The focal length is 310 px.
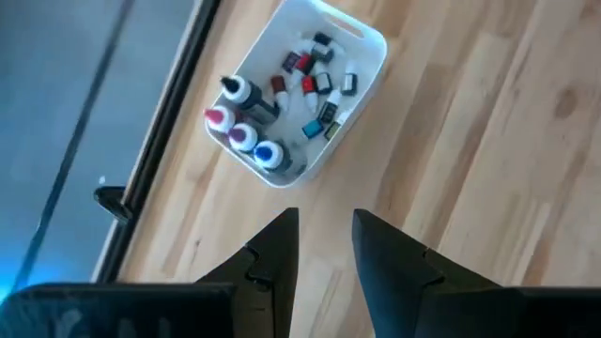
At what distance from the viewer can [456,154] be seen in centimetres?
35.5

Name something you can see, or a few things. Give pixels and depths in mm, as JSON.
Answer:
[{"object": "food coloring bottles", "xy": [268, 122], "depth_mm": 412}]

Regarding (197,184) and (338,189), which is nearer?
(338,189)

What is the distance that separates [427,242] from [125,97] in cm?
168.9

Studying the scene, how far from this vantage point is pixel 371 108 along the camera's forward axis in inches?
15.24

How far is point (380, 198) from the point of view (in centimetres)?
37.5

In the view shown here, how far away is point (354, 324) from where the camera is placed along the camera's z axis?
0.372 m

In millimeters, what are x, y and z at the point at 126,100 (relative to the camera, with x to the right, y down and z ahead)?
(-916, -370, 1568)

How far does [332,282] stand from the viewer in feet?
1.258

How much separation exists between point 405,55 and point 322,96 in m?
0.114

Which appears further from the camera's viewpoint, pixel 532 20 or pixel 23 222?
pixel 23 222

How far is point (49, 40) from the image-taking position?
1766 mm

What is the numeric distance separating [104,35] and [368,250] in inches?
81.42

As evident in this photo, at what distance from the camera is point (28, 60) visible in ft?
5.899

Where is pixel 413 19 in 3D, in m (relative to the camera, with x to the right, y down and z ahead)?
(0.140, -0.193, 0.381)

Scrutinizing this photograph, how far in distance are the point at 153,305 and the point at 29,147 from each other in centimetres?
232.3

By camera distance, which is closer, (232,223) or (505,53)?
(505,53)

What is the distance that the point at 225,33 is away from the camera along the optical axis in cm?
45.5
